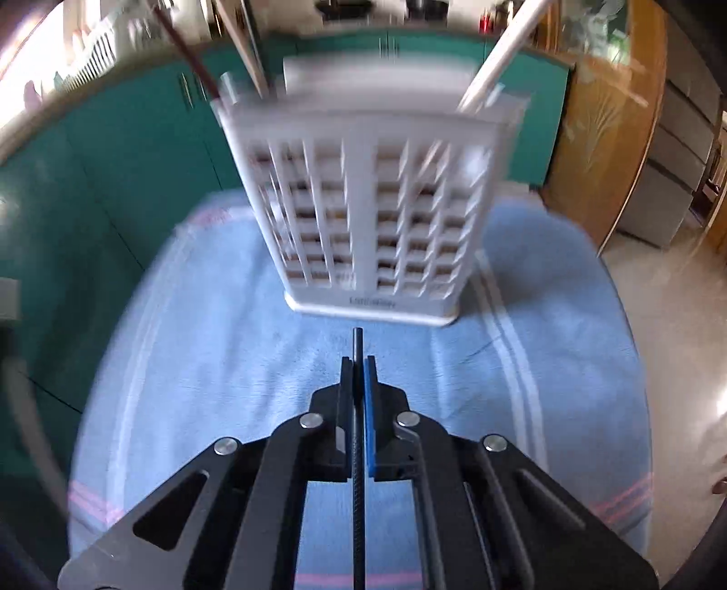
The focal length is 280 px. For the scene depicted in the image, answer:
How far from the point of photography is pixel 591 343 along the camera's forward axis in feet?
0.587

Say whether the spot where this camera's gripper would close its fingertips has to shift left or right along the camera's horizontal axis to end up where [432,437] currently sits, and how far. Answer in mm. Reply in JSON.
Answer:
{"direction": "right", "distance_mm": 19}

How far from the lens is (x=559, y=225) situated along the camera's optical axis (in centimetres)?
26.5

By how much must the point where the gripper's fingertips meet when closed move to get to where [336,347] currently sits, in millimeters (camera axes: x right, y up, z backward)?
(-18, -2, -73)

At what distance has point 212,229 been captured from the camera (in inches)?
11.79

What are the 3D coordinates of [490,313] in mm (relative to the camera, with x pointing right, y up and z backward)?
(106, -15, -208)

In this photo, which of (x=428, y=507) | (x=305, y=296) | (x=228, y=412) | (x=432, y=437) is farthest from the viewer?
(x=305, y=296)

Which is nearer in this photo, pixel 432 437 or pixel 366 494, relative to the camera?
pixel 432 437

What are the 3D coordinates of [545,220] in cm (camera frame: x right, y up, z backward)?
(21.9, 8.8, -26.8)

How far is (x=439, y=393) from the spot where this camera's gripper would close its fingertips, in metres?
0.075

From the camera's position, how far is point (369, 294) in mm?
196

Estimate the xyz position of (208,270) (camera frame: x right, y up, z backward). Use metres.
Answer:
(-0.155, 0.026, -0.259)

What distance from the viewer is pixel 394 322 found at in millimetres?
211

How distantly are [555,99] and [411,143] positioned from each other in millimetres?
1398

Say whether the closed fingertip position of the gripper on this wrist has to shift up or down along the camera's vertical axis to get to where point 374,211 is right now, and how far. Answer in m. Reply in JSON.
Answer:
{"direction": "up", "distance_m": 0.080}

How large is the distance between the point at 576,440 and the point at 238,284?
0.313 metres

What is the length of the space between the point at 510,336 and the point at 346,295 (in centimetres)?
13.0

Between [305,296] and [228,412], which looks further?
[305,296]

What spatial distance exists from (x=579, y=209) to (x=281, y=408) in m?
1.272

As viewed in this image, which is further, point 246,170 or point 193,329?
point 193,329

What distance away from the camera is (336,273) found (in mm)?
186

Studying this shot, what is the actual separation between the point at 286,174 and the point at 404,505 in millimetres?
197

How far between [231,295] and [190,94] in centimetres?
67.6

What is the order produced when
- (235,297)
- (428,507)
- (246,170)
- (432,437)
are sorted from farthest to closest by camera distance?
(235,297) → (246,170) → (432,437) → (428,507)

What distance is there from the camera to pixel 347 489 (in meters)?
0.139

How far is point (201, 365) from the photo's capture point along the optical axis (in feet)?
0.642

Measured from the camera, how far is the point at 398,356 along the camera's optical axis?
194 millimetres
